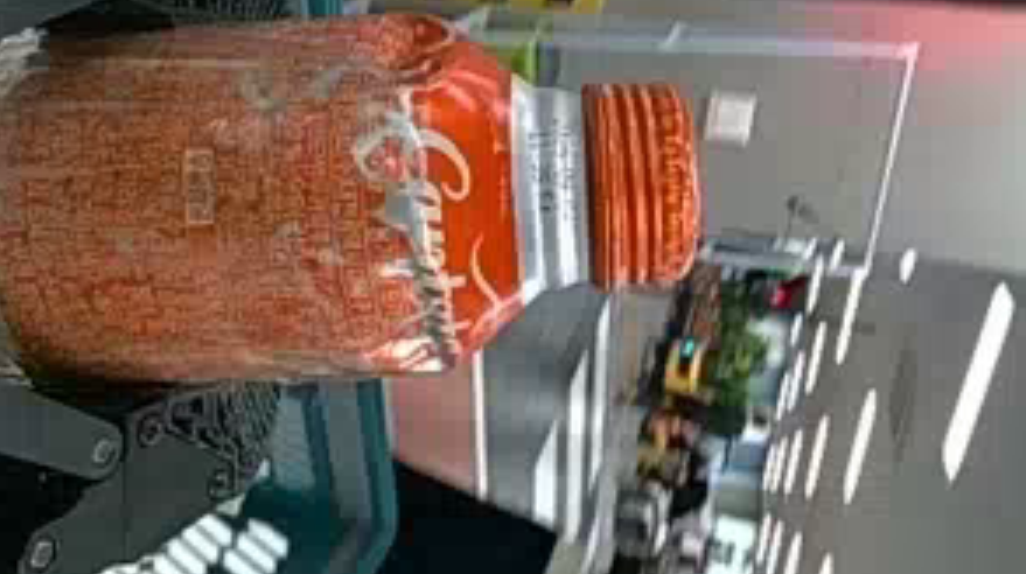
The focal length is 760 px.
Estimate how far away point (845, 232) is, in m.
2.117
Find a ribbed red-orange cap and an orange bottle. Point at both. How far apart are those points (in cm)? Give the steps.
Ribbed red-orange cap: pixel (635, 113), depth ≈ 13.4 cm
Orange bottle: pixel (285, 201), depth ≈ 11.7 cm
Gap in the image plane ≈ 5.8 cm
Depth gap = 13.4 − 11.7 = 1.7 cm
Distance = √(gap in the image plane² + depth gap²) = √(5.8² + 1.7²) = 6.0 cm
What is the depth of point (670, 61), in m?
2.110
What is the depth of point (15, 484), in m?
0.116
